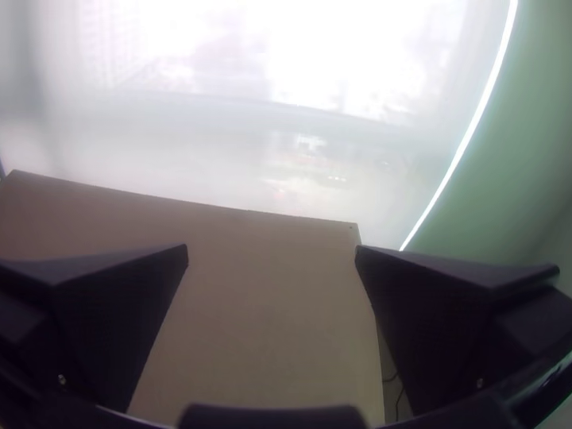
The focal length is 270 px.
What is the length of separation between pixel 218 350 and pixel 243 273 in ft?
0.585

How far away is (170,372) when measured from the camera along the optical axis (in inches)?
15.48

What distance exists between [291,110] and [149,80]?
0.379 m

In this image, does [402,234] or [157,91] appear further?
[402,234]

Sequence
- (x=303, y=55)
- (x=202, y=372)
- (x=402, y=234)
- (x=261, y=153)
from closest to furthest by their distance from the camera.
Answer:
1. (x=202, y=372)
2. (x=303, y=55)
3. (x=261, y=153)
4. (x=402, y=234)

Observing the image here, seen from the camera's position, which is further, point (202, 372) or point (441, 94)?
point (441, 94)

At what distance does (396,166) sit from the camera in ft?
2.449

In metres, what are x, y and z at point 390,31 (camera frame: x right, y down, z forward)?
(0.245, -0.404, 0.482)

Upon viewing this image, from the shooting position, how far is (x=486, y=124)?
0.621m

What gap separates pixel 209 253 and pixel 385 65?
0.597 m

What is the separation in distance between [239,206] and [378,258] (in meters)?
0.797

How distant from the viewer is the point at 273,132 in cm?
68.5

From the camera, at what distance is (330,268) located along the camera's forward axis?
2.002 feet

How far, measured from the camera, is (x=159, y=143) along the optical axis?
0.712 meters

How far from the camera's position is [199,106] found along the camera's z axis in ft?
2.081

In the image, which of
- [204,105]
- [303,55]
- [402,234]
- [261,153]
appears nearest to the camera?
[303,55]

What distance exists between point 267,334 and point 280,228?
270 millimetres

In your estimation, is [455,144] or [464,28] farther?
[455,144]

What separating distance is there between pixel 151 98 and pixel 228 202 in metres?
0.396

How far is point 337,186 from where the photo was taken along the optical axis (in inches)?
31.63

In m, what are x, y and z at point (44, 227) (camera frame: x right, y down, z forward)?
(-0.638, 0.060, 0.513)

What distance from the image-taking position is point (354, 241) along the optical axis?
2.222 ft

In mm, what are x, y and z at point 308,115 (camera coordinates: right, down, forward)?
(58, -245, 649)
